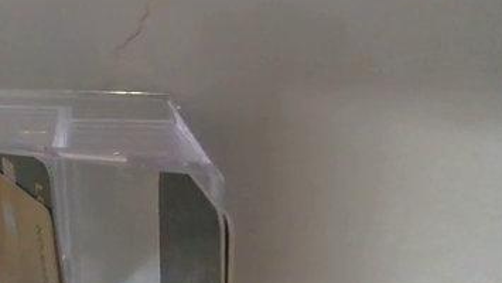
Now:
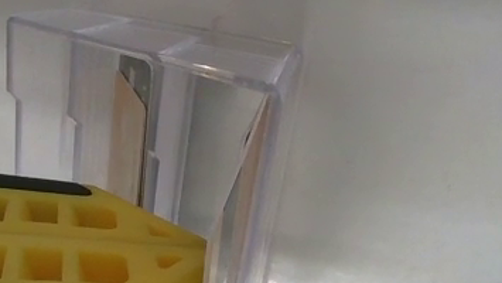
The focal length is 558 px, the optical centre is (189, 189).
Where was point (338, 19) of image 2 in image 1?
[215, 76]
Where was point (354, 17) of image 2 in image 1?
[230, 74]
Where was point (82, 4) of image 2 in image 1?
out of view
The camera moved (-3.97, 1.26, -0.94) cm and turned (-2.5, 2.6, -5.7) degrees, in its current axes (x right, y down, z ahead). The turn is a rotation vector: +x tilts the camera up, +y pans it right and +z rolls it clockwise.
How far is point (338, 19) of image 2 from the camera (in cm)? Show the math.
In image 1: (215, 76)
Lens distortion: small
Corrected for the turn = (215, 76) rotated by (2.5, -2.6, 5.7) degrees = (202, 53)
Shift in x = 202 − 338 = -136 px
Pixels from centre = 202 − 189 = 13 px
Depth = (focal length × move right − pixels from centre × move ahead) / shift = (558 × (-3.97) − 13 × (-0.94)) / (-136) = (-2215.26 − (-12.22)) / (-136) = -2203.04 / (-136) = 16.2 cm
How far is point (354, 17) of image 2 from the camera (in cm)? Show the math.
In image 1: (230, 74)
Lens distortion: small
Corrected for the turn = (230, 74) rotated by (2.5, -2.6, 5.7) degrees = (217, 52)
Shift in x = 217 − 354 = -137 px
Pixels from centre = 217 − 189 = 28 px
Depth = (focal length × move right − pixels from centre × move ahead) / shift = (558 × (-3.97) − 28 × (-0.94)) / (-137) = (-2215.26 − (-26.32)) / (-137) = -2188.94 / (-137) = 16.0 cm
